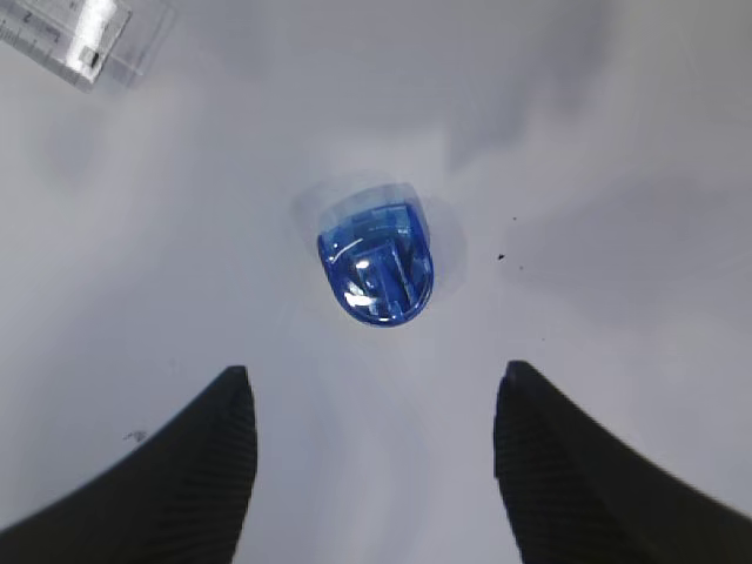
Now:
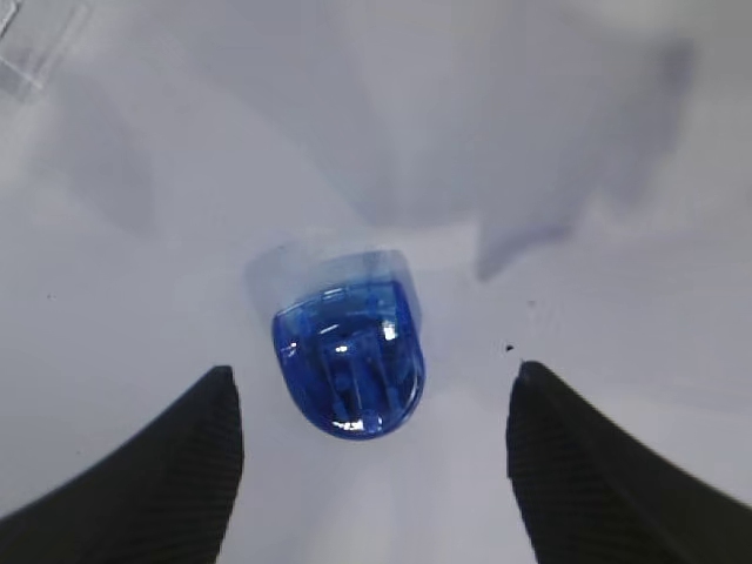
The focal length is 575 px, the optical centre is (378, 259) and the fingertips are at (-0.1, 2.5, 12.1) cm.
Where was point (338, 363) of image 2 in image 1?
[368, 267]
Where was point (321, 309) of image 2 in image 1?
[353, 228]
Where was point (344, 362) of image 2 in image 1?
[372, 266]
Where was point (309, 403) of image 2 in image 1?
[348, 298]
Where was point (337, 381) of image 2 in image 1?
[368, 280]
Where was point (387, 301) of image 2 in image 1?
[402, 220]
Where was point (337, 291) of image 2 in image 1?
[364, 214]
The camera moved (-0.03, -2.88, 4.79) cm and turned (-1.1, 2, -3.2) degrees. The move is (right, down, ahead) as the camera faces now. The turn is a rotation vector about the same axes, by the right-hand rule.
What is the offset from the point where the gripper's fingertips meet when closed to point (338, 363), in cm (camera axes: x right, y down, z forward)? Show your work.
Match in image 1: (368, 267)
Lens distortion: small
Corrected for the turn = (368, 267) rotated by (1.1, -2, 3.2) degrees = (348, 255)
Parallax in y = 255 − 363 = -108 px
Pixels from centre = 255 − 259 = -4 px
Depth = (focal length × move down − pixels from centre × move ahead) ÷ parallax = (575 × (-2.88) − (-4) × 4.79) ÷ (-108) = (-1656 − (-19.16)) ÷ (-108) = -1636.84 ÷ (-108) = 15.2 cm
Right of the camera = (x − centre x) × depth ÷ focal length = (338 − 378) × 15.2 ÷ 575 = -1.1 cm
Down from the camera = (y − centre y) × depth ÷ focal length = (363 − 259) × 15.2 ÷ 575 = 2.7 cm
Offset = (right, down, depth) − fingertips = (-1.1, 2.7, 15.2) − (-0.1, 2.5, 12.1) = (-1.0, 0.2, 3.1) cm
Is that point where the fingertips would close? no
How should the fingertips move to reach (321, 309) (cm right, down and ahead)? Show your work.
Match in image 1: (353, 228)
Lens distortion: small
Corrected for the turn = (353, 228) rotated by (1.1, -2, 3.2) degrees = (335, 215)
Parallax in y = 215 − 309 = -94 px
Pixels from centre = 215 − 259 = -44 px
Depth = (focal length × move down − pixels from centre × move ahead) ÷ parallax = (575 × (-2.88) − (-44) × 4.79) ÷ (-94) = (-1656 − (-210.76)) ÷ (-94) = -1445.24 ÷ (-94) = 15.4 cm
Right of the camera = (x − centre x) × depth ÷ focal length = (321 − 378) × 15.4 ÷ 575 = -1.5 cm
Down from the camera = (y − centre y) × depth ÷ focal length = (309 − 259) × 15.4 ÷ 575 = 1.3 cm
Offset = (right, down, depth) − fingertips = (-1.5, 1.3, 15.4) − (-0.1, 2.5, 12.1) = (-1.4, -1.2, 3.3) cm
Is that point where the fingertips would close? no
